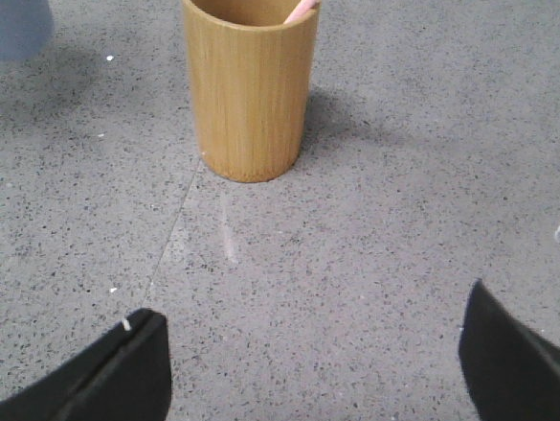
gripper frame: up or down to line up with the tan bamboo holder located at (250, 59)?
Up
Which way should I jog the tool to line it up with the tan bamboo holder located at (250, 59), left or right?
Left
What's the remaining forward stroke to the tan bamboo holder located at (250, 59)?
Around 17.8 centimetres
